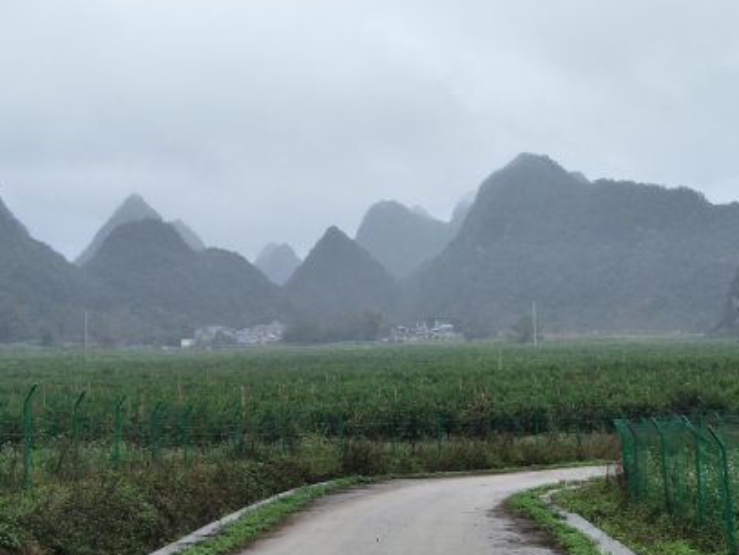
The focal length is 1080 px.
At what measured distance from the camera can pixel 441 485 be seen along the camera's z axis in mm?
27773

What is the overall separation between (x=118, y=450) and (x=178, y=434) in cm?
595

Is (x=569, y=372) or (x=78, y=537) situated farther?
(x=569, y=372)

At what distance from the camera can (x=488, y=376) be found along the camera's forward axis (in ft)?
178

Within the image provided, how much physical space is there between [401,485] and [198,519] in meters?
11.5

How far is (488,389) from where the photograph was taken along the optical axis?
45386 millimetres

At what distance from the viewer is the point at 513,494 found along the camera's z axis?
23.8m

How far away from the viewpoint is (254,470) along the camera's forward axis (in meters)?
23.8

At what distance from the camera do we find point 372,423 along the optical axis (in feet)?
118

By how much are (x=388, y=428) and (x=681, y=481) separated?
20.8 meters

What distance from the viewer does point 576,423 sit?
39.1m

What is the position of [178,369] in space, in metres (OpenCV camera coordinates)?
(-14.03, 6.74, 78.34)

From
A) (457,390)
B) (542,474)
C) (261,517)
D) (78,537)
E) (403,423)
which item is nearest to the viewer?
(78,537)

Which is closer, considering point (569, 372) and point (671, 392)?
point (671, 392)

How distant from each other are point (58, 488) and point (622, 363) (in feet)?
180

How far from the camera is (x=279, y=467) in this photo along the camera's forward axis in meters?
26.1

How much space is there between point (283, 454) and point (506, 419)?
12722 millimetres

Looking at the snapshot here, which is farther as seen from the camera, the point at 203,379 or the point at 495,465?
the point at 203,379

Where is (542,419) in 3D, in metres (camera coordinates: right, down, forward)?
(6.22, 5.17, 39.20)

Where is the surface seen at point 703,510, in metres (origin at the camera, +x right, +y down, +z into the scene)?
(4.40, 3.08, 14.37)

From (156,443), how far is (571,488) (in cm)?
963

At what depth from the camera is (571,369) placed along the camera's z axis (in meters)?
61.7

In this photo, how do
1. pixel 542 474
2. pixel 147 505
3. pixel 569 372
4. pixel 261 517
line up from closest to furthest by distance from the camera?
pixel 147 505 → pixel 261 517 → pixel 542 474 → pixel 569 372
